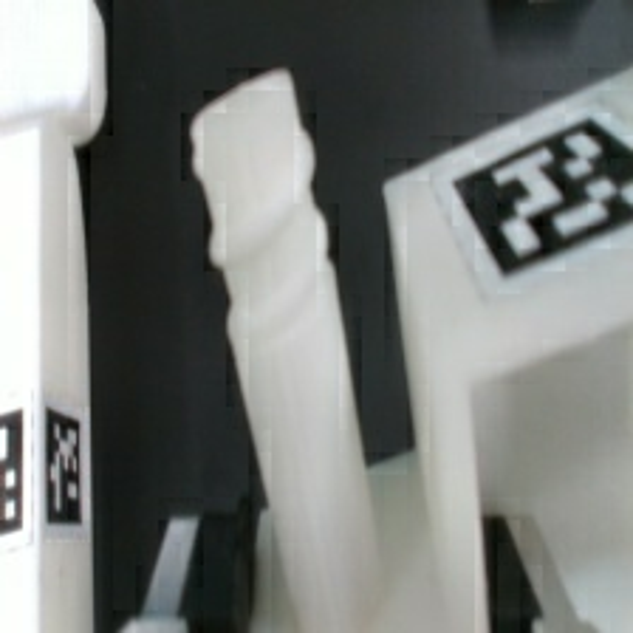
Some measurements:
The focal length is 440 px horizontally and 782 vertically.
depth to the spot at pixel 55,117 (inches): 6
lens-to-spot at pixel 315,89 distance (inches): 7
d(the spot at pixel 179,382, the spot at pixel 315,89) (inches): 3
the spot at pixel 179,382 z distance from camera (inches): 6
